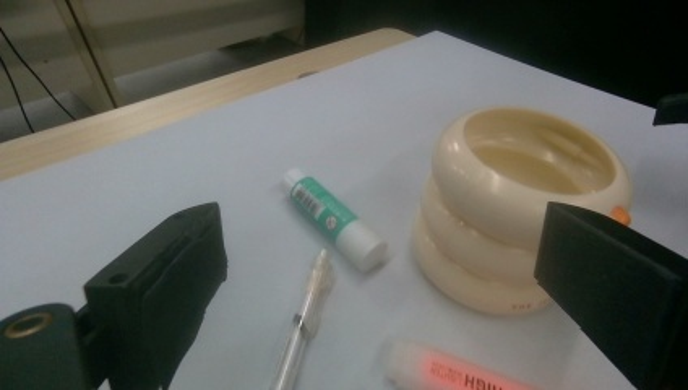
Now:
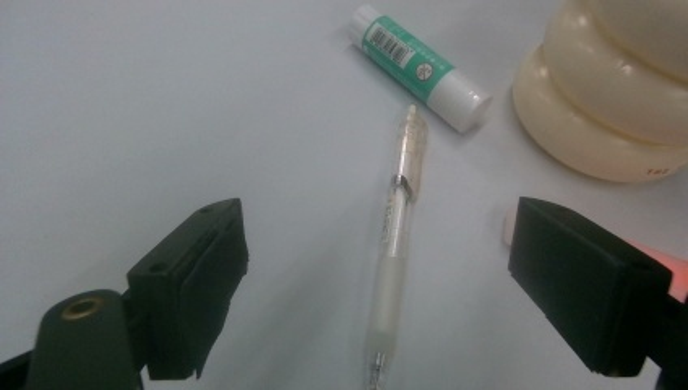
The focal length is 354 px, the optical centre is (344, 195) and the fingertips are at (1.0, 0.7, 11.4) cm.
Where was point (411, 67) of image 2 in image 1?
[322, 219]
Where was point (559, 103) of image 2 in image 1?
[437, 249]
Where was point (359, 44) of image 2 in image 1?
[288, 197]
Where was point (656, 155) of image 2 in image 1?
[515, 294]
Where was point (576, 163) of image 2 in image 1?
[459, 299]
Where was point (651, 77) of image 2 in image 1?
[488, 239]
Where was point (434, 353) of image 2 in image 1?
out of view
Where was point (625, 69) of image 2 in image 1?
[472, 231]
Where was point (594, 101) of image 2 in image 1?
[455, 253]
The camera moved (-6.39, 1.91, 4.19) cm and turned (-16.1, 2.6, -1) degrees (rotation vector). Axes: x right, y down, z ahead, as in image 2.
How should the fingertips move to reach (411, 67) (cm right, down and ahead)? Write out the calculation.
Match in image 1: (322, 219)
Lens distortion: small
With the camera's turn undone = (322, 219) rotated by (16.1, -2.6, 1) degrees = (306, 118)
Disparity in x = 306 - 411 = -105 px
Pixels from centre = 306 - 344 = -38 px
Depth = (focal length * move right - pixels from centre * move ahead) / disparity = (354 * (-6.39) - (-38) * 4.19) / (-105) = (-2262.06 - (-159.22)) / (-105) = -2102.84 / (-105) = 20.0 cm
Right of the camera = (x - centre x) * depth / focal length = (411 - 344) * 20.0 / 354 = 3.8 cm
Down from the camera = (y - centre y) * depth / focal length = (67 - 195) * 20.0 / 354 = -7.2 cm
Offset = (right, down, depth) - fingertips = (3.8, -7.2, 20.0) - (1.0, 0.7, 11.4) = (2.8, -7.9, 8.6) cm
Between the fingers? no
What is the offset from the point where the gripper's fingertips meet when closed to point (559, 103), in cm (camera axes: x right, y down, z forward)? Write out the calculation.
Match in image 1: (437, 249)
Lens distortion: small
With the camera's turn undone = (437, 249) rotated by (16.1, -2.6, 1) degrees = (420, 150)
Disparity in x = 420 - 559 = -139 px
Pixels from centre = 420 - 344 = 76 px
Depth = (focal length * move right - pixels from centre * move ahead) / disparity = (354 * (-6.39) - 76 * 4.19) / (-139) = (-2262.06 - 318.44) / (-139) = -2580.5 / (-139) = 18.6 cm
Right of the camera = (x - centre x) * depth / focal length = (559 - 344) * 18.6 / 354 = 11.3 cm
Down from the camera = (y - centre y) * depth / focal length = (103 - 195) * 18.6 / 354 = -4.8 cm
Offset = (right, down, depth) - fingertips = (11.3, -4.8, 18.6) - (1.0, 0.7, 11.4) = (10.3, -5.5, 7.2) cm
Between the fingers? no
